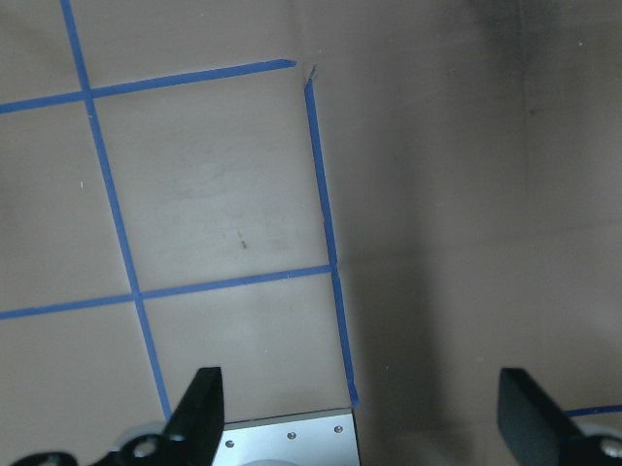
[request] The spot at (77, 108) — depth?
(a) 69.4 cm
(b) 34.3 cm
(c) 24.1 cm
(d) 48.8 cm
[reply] d
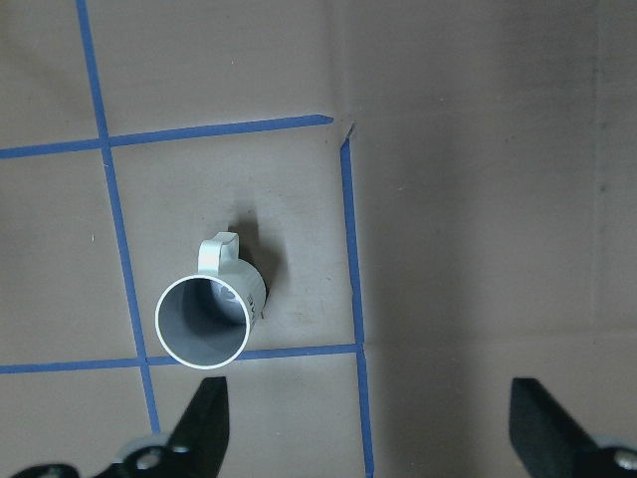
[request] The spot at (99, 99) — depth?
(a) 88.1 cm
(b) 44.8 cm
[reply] b
